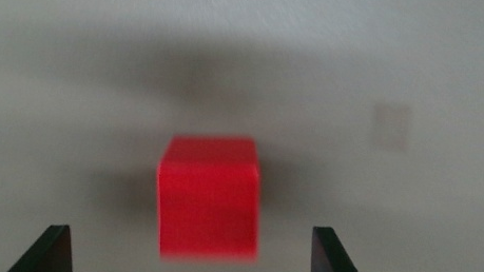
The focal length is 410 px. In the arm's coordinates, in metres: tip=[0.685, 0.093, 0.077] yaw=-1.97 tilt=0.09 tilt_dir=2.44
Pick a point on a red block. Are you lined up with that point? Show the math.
Red block: pixel (209, 196)
Going straight down, the gripper lands at: (197, 208)
Gap right in the picture ≈ 0.005 m
Gap up in the picture ≈ 0.005 m
Picture right, in the arm's axes = (cos(yaw), sin(yaw)) = (cos(-1.97), sin(-1.97)) = (-0.389, -0.921)
Picture up, in the arm's axes = (-sin(yaw), cos(yaw)) = (0.921, -0.389)
Move = gap right · picture right + gap up · picture up = 0.005 · (-0.389, -0.921) + 0.005 · (0.921, -0.389) = (0.003, -0.007) m
Target = tip + move = (0.685, 0.093) + (0.003, -0.007) = (0.688, 0.086) m
Distance to move = √(0.003² + (-0.007)²) = 0.008 m
Lined up (within 0.02 m)? 0.008 < 0.02, so yes
